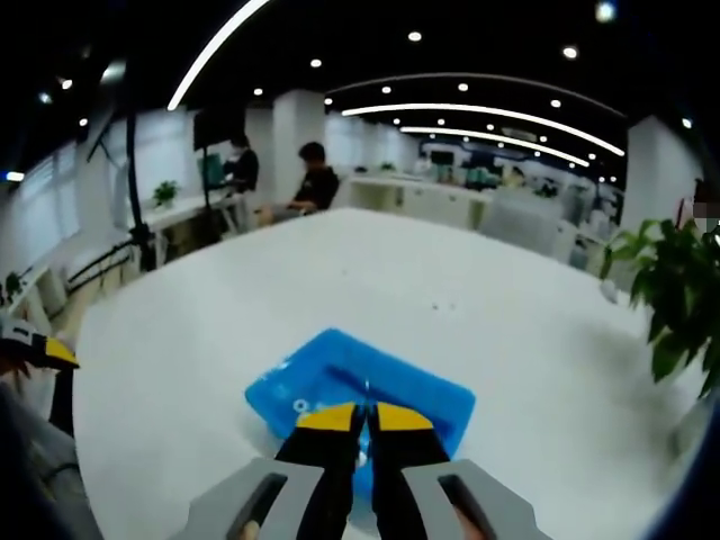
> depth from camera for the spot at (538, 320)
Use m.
0.357m
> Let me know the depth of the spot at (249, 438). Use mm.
180mm
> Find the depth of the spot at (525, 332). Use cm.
32.8cm
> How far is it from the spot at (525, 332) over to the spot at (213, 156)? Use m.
1.950m
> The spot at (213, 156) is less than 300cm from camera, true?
yep
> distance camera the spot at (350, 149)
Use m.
4.468m
